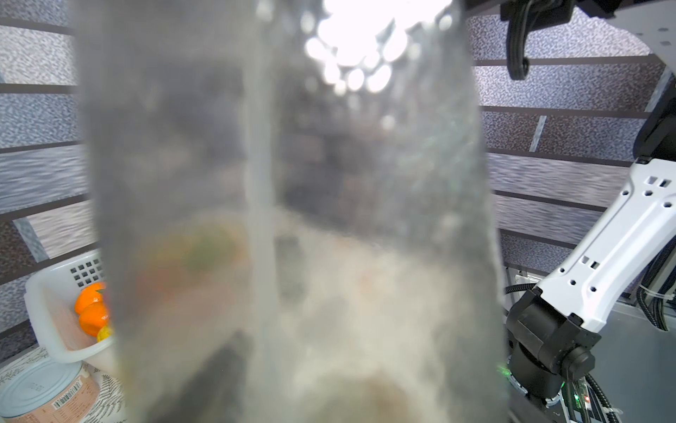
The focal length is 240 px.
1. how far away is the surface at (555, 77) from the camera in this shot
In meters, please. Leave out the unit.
0.470
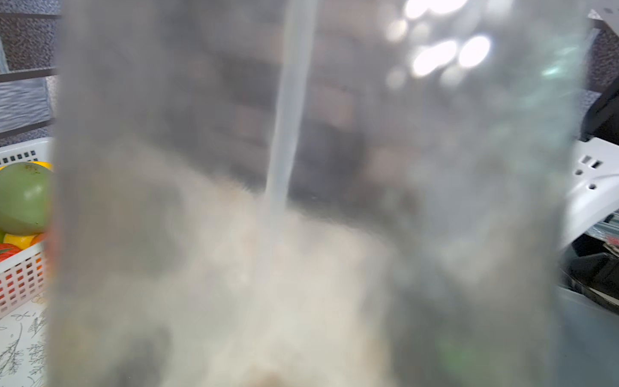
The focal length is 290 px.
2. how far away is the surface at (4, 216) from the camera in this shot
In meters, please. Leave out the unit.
0.325
